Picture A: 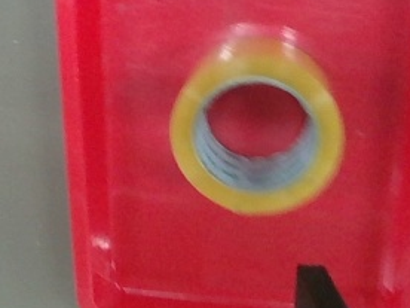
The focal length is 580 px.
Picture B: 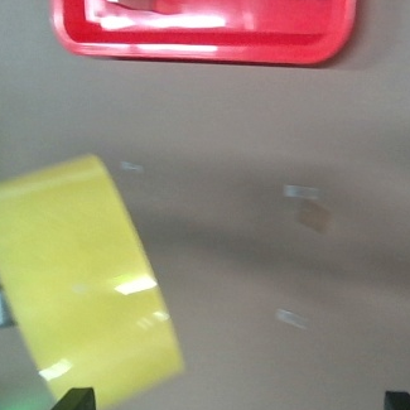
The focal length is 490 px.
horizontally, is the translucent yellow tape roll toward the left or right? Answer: left
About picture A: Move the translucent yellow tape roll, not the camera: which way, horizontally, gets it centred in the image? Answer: left
